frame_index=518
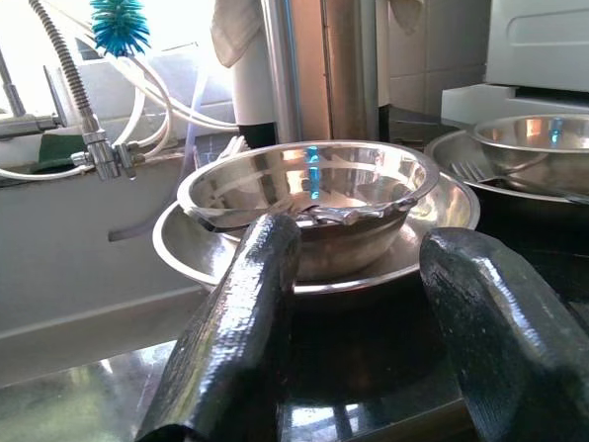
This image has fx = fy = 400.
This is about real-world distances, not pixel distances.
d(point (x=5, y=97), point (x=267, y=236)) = 58.9 cm
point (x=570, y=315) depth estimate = 6.0 cm
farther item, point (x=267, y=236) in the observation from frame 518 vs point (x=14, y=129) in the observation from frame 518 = point (x=14, y=129) in the observation from frame 518
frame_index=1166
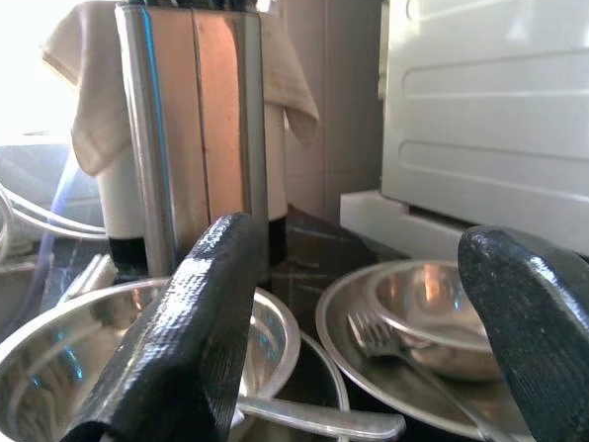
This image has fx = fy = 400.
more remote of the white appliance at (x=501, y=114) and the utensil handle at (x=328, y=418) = the white appliance
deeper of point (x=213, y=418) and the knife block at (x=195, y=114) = the knife block at (x=195, y=114)
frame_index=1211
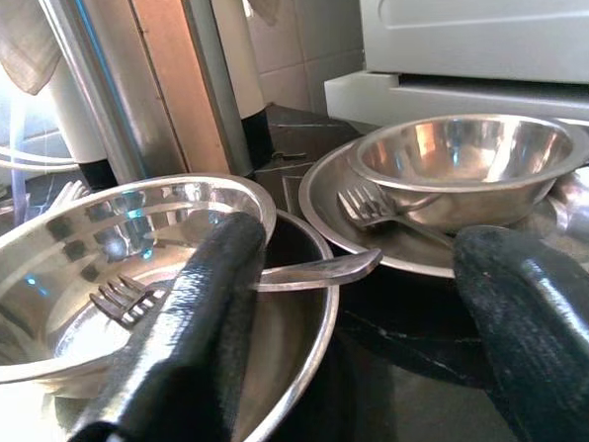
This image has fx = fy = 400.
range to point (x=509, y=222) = 19.5 cm
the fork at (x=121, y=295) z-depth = 19.0 cm
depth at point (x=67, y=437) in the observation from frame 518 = 14.1 cm
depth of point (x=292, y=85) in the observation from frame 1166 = 43.9 cm
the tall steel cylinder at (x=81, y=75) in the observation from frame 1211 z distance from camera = 28.1 cm
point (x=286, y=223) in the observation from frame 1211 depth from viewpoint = 18.8 cm
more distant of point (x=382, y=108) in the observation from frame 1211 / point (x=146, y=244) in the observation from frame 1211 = point (x=382, y=108) in the observation from frame 1211
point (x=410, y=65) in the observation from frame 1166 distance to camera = 46.0 cm
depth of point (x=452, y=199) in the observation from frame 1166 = 44.0 cm
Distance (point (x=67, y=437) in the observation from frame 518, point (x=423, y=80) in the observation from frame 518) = 71.4 cm
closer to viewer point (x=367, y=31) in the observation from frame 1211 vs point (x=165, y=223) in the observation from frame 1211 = point (x=165, y=223) in the observation from frame 1211
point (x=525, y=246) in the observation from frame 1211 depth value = 7.6 cm
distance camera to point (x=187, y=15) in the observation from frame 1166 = 29.8 cm
